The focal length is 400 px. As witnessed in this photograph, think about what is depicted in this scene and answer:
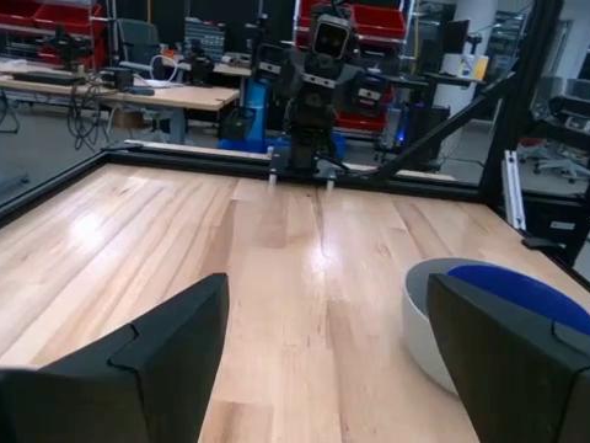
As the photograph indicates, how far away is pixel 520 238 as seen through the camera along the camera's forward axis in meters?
0.652

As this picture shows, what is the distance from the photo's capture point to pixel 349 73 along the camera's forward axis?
0.554 metres

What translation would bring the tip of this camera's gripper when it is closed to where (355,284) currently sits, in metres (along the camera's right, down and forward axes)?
(0.060, 0.053, 0.348)

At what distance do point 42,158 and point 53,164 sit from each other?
180mm

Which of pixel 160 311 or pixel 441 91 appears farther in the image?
pixel 441 91

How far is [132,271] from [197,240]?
4.00 inches

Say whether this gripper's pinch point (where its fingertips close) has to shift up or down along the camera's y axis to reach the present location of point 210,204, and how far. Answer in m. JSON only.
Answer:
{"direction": "up", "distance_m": 0.046}

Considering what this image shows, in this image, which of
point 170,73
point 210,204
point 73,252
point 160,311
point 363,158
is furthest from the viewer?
point 363,158

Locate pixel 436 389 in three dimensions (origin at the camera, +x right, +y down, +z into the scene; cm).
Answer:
(11.6, 13.7, 32.3)

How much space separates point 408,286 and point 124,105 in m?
2.038

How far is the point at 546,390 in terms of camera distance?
0.063 m

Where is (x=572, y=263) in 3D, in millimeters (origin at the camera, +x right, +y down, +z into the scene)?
(566, 87, 805)

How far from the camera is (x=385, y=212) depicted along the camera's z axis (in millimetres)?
686

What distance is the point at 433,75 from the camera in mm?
3777

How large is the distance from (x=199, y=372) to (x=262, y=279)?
1.184 feet

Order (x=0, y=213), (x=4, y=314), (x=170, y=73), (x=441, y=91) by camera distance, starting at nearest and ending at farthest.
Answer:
(x=4, y=314) → (x=0, y=213) → (x=170, y=73) → (x=441, y=91)

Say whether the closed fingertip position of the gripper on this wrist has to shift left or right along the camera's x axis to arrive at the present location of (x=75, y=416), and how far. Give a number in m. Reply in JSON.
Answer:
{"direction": "left", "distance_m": 0.035}

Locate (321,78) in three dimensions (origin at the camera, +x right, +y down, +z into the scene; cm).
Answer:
(3.7, -19.8, 55.2)

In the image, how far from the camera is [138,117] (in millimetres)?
3330

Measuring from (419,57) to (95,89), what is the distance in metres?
3.204

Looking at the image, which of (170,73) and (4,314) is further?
(170,73)

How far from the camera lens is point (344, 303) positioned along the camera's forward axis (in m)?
0.421

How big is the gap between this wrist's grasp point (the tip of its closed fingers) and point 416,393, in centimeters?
25.5

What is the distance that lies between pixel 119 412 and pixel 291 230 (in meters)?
0.519

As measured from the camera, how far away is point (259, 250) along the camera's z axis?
507mm

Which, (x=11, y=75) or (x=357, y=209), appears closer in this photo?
(x=357, y=209)

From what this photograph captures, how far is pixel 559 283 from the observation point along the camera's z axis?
51.7cm
